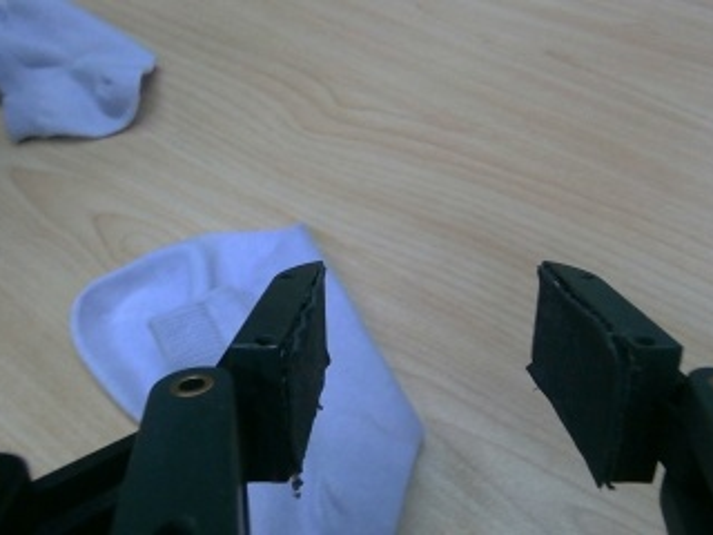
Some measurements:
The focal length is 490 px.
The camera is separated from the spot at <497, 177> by 21.7 centimetres.
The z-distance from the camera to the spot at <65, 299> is 19.2 centimetres.
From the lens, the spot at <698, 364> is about 16.2 centimetres away.
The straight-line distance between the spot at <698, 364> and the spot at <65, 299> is 23.4 centimetres.
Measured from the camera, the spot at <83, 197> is 22.3 centimetres away.
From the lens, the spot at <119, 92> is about 24.2 centimetres away.
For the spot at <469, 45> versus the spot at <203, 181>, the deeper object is the spot at <469, 45>.
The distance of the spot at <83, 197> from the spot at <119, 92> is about 5.7 centimetres.
